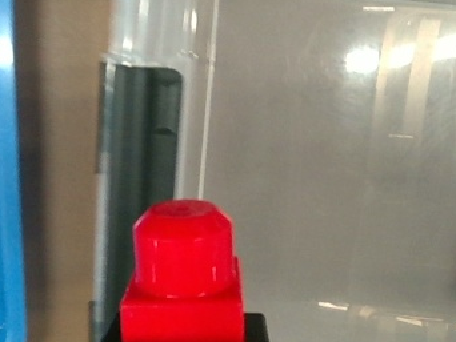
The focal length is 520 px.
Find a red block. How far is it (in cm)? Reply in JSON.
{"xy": [182, 305], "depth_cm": 13.1}
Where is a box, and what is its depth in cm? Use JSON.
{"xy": [327, 1], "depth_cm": 39.0}
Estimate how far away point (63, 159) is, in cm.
41.0
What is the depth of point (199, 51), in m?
0.396
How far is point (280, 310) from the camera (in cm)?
43.7
